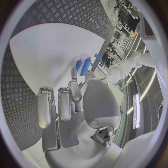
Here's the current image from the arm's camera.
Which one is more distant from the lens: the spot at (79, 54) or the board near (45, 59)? That's the spot at (79, 54).
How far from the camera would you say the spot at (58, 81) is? Depth: 12.2 centimeters.
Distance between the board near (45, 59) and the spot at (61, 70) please approx 5.0 centimeters
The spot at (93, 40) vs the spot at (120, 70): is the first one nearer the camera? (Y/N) Y
